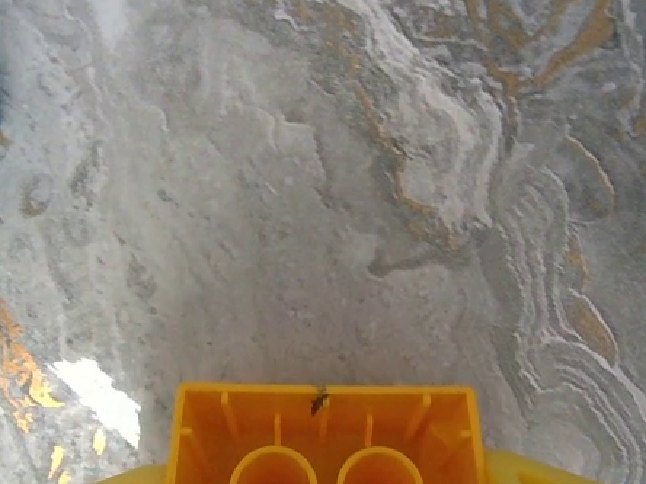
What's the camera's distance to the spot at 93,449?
10.7 cm
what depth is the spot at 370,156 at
10.3 cm
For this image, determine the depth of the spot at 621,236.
10.5 cm
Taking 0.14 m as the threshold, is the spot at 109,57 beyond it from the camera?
no
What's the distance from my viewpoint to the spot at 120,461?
10.7 cm
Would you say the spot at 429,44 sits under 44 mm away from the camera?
no
